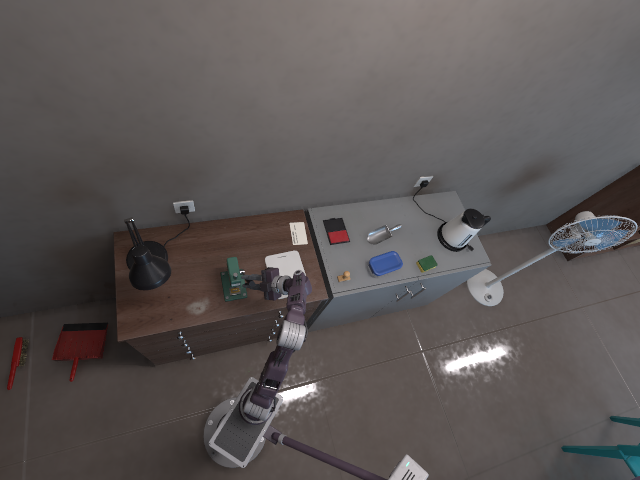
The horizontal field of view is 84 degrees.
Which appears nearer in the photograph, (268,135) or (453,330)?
(268,135)

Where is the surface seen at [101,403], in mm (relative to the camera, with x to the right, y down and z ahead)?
(-1238, 926, 2026)

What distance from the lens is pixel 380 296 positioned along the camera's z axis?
6.435 ft

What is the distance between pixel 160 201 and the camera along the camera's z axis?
4.960 ft

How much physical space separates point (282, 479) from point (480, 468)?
50.33 inches

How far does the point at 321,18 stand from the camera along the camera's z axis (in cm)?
97.2

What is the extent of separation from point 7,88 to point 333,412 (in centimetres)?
219.1

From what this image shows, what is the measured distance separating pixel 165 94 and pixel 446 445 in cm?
251.9

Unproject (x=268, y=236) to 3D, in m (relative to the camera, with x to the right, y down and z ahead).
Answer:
(-0.256, -0.017, 1.775)

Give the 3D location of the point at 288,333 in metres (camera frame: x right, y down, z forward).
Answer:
(-0.087, 0.259, 0.991)

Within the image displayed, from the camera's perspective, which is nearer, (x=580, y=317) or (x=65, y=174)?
(x=65, y=174)

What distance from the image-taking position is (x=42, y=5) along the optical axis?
777 millimetres

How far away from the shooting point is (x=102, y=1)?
80.0 centimetres

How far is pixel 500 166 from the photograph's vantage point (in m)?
2.059

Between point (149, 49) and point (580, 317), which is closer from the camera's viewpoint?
point (149, 49)

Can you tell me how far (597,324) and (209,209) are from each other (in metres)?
3.273

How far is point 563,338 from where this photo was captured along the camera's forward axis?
288.1 cm

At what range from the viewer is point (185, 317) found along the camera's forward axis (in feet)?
4.983

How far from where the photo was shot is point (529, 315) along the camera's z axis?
2.910 metres

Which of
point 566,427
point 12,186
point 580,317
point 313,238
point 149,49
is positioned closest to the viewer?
point 149,49

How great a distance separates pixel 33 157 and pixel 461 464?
274.1 centimetres

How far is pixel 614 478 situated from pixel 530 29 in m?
2.973

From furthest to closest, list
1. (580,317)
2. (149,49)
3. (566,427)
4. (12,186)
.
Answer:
(580,317)
(566,427)
(12,186)
(149,49)
